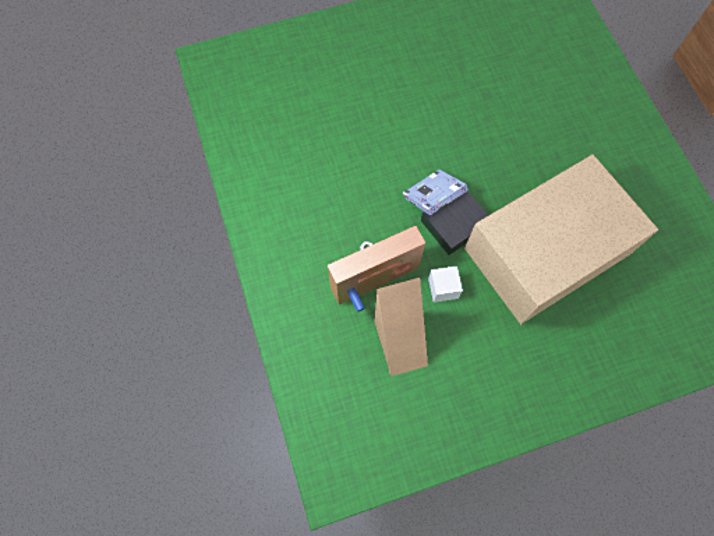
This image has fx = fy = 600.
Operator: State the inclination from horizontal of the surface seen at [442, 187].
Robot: about 33 degrees
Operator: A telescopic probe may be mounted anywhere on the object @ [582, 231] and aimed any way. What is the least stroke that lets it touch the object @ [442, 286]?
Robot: about 4 cm
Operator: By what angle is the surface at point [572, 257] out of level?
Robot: about 0 degrees
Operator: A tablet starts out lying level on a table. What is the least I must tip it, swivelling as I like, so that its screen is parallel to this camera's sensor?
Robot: about 20 degrees
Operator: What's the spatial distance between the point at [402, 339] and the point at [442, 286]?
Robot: about 11 cm
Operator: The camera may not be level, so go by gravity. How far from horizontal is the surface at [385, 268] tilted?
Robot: about 89 degrees
